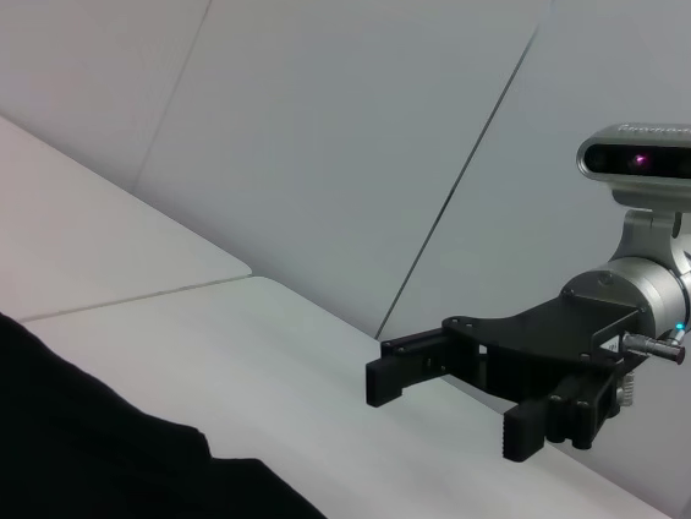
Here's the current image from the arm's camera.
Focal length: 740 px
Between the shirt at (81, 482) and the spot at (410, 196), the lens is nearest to the shirt at (81, 482).
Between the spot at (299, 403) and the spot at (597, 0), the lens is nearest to the spot at (299, 403).
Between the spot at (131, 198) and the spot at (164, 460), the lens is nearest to the spot at (164, 460).
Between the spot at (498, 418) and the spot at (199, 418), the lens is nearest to the spot at (199, 418).
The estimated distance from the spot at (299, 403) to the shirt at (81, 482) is 24.8 centimeters.
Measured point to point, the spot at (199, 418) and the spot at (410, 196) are 44.2 centimeters apart.
